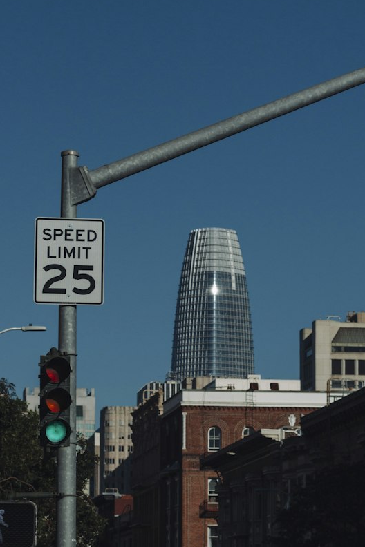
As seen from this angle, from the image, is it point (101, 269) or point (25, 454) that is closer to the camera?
point (101, 269)

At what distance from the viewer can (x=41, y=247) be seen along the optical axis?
1522 cm

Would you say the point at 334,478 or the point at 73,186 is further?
the point at 334,478

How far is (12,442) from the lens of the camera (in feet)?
216

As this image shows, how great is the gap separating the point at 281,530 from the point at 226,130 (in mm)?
49231

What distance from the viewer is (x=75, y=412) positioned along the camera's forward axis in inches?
587

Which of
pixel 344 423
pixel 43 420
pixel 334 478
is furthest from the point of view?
pixel 344 423

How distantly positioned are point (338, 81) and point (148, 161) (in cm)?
201

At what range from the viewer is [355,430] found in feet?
252

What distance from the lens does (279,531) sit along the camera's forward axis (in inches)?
2461

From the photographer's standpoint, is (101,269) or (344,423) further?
(344,423)

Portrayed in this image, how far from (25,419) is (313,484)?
13906mm

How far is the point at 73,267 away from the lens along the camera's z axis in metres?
15.2

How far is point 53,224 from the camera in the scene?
50.0 ft

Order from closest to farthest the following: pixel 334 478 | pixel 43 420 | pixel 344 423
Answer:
pixel 43 420, pixel 334 478, pixel 344 423

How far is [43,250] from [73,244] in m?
0.29

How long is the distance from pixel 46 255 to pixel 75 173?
0.90m

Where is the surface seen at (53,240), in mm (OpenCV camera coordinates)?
(-1255, -320, 15238)

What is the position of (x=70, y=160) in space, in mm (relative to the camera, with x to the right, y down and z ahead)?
(-1106, -1120, 15510)

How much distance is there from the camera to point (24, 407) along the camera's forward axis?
6982cm

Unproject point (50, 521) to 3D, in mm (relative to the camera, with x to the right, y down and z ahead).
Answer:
(-5391, 10149, 64065)

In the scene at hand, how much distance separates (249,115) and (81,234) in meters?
2.01

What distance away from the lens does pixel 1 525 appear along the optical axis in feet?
49.0
